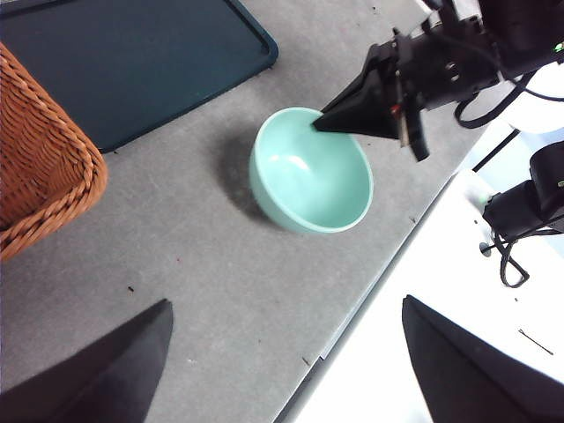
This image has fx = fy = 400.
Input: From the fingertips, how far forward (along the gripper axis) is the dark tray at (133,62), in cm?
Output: approximately 31.1 cm
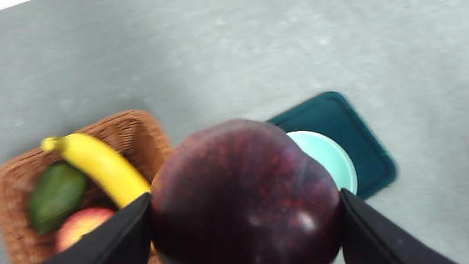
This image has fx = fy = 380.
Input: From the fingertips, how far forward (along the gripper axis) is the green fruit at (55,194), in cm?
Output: approximately 26.2 cm
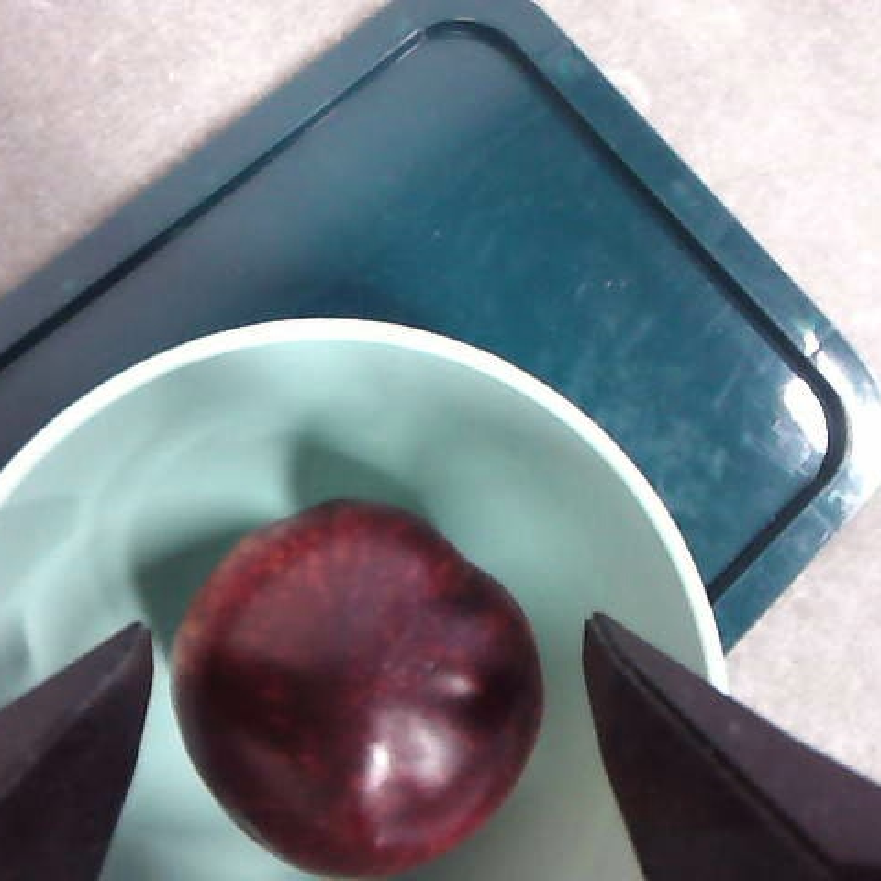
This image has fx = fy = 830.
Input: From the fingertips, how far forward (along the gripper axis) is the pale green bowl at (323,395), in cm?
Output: approximately 4.1 cm
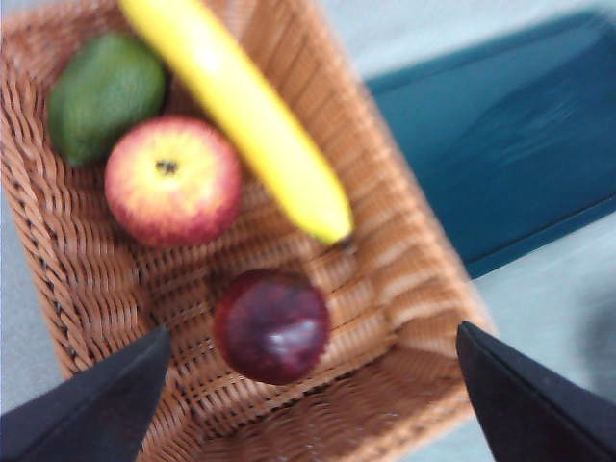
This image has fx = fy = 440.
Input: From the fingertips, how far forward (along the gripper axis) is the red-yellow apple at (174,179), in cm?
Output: approximately 10.8 cm
